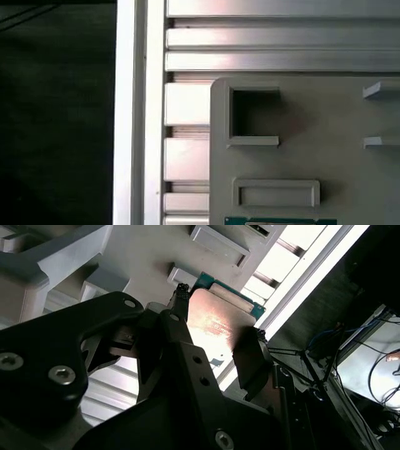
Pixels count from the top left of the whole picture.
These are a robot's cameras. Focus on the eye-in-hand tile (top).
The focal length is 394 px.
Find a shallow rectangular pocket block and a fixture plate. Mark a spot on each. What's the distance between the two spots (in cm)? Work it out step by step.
Shallow rectangular pocket block: at (275, 194), depth ≈ 26.4 cm
Fixture plate: at (356, 176), depth ≈ 27.2 cm
Difference in the image plane ≈ 5.8 cm
Depth difference = 27.2 − 26.4 = 0.8 cm
Total distance = √(difference in the image plane² + depth difference²) = √(5.8² + 0.8²) = 5.9 cm
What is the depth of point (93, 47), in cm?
115.2
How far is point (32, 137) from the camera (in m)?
1.136
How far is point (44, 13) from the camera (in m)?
1.084
